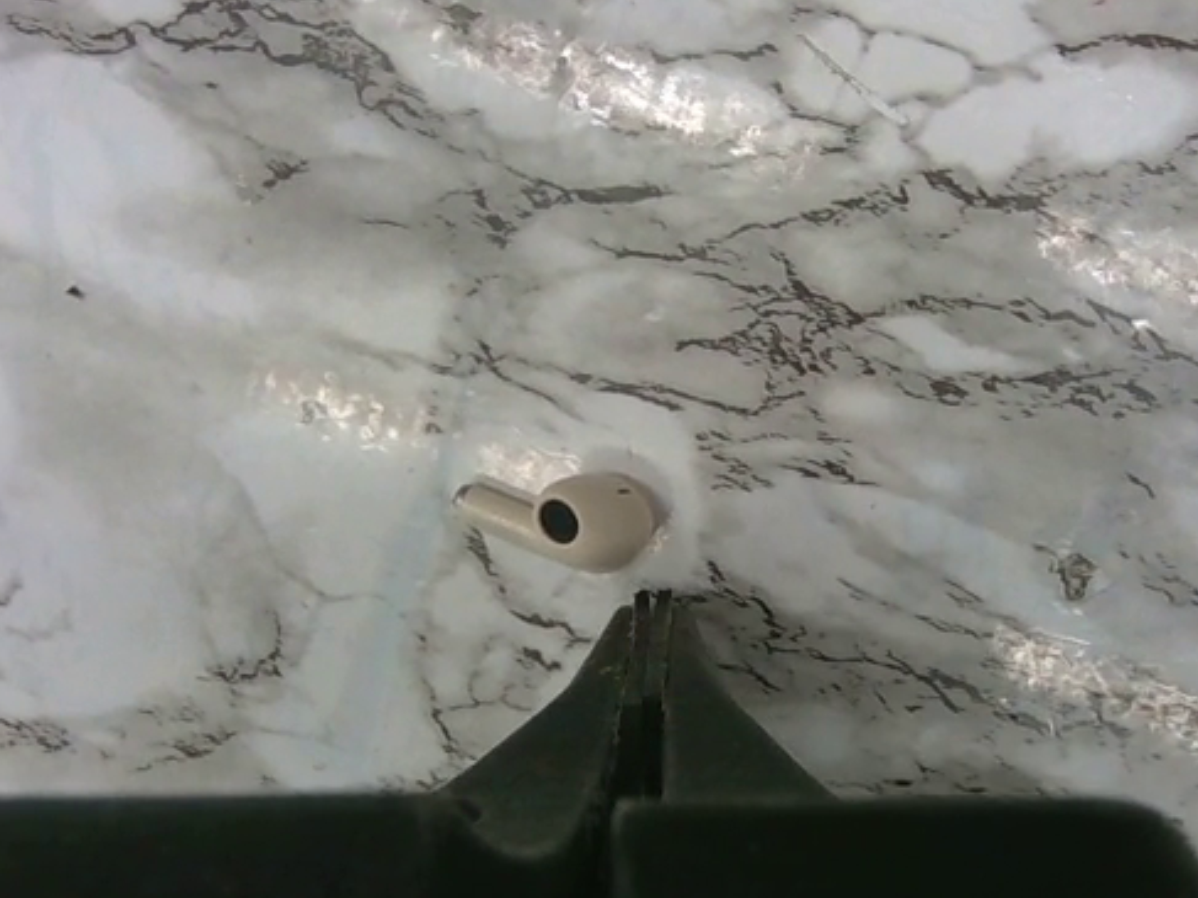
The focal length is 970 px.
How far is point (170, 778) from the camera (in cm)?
17.9
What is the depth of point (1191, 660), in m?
0.141
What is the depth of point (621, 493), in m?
0.146
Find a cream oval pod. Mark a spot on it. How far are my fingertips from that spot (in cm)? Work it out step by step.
Where the fingertips would meet: pixel (655, 632), depth ≈ 14.9 cm
Cream oval pod: pixel (594, 522), depth ≈ 14.3 cm
Forward = object depth − fingertip depth = 14.3 − 14.9 = -0.6 cm
Right of the fingertips ≈ -0.9 cm
Down from the fingertips ≈ -1.7 cm
Total distance = √(forward² + right² + down²) = √((-0.6)² + (-0.9)² + (-1.7)²) = 2.0 cm
